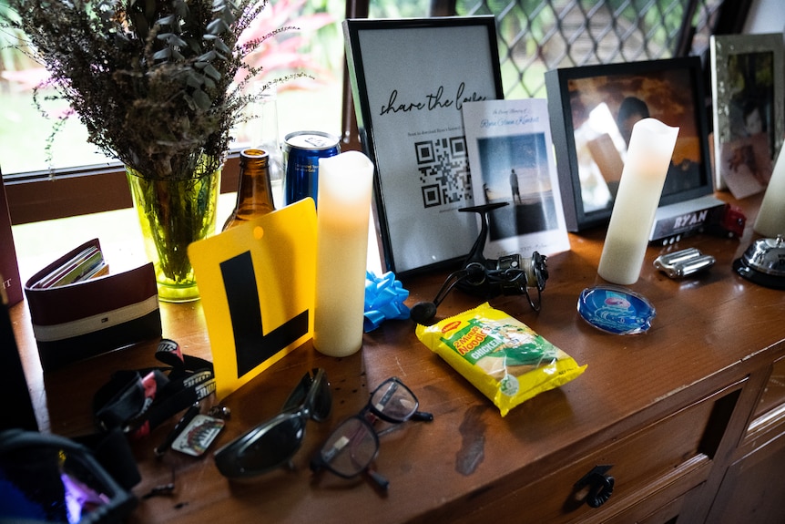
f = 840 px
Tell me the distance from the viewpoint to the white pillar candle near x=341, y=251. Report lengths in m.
Approx. 0.77 m

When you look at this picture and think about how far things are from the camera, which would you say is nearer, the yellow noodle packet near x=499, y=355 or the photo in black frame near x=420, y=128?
The yellow noodle packet

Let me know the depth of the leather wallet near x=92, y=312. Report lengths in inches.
Approx. 30 in

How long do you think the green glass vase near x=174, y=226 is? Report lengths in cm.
Approx. 12 cm

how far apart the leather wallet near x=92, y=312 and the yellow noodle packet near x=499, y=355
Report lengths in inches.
Approx. 15 in

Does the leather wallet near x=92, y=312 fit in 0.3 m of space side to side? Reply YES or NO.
YES

